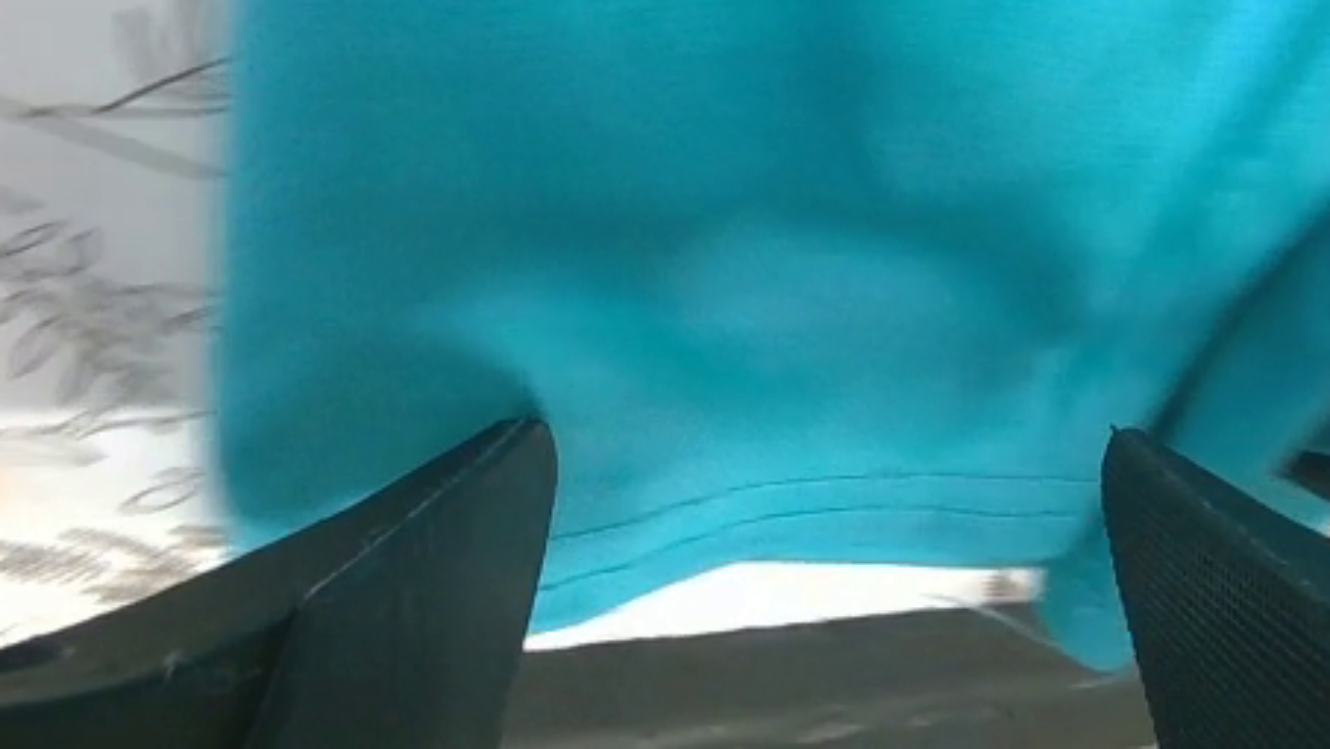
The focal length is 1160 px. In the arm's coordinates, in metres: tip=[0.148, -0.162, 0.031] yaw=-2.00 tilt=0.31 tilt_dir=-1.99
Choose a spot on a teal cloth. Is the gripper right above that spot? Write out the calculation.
Teal cloth: at (855, 54)
Where the gripper would land: (792, 382)
Offset right in the picture ≈ 0.008 m
Offset up in the picture ≈ 0.054 m
Picture right, in the arm's axes = (cos(yaw), sin(yaw)) = (cos(-2.00), sin(-2.00)) = (-0.416, -0.909)
Picture up, in the arm's axes = (-sin(yaw), cos(yaw)) = (0.909, -0.416)
Move = offset right * picture right + offset up * picture up = 0.008 * (-0.416, -0.909) + 0.054 * (0.909, -0.416) = (0.046, -0.030) m
New position = tip + move = (0.148, -0.162) + (0.046, -0.030) = (0.194, -0.192) m
Length of the move = sqrt(0.046^2 + (-0.030)^2) = 0.055 m
Lined up (within 0.02 m)? 0.055 >= 0.02, so no
